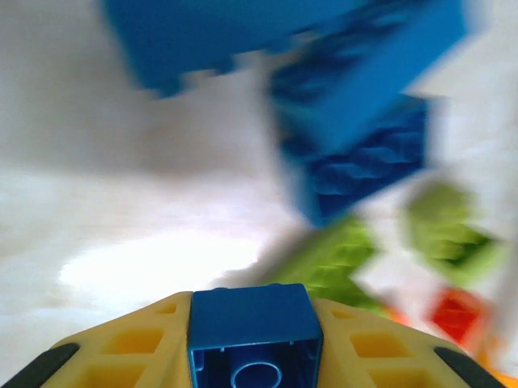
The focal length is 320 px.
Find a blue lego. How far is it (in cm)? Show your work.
Pixel: (256, 337)
Opposite edges: (188, 336), (322, 336)
Size in pixels = 322 - 188 = 134 px
Real size ≈ 3.0 cm
Distance = focal length * real size / size in pixels = 320 * 3.0 / 134 = 7.2 cm
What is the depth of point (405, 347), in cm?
6.6
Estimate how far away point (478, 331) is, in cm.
22.7
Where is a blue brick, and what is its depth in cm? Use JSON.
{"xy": [348, 78], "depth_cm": 9.3}
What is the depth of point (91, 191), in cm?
10.9
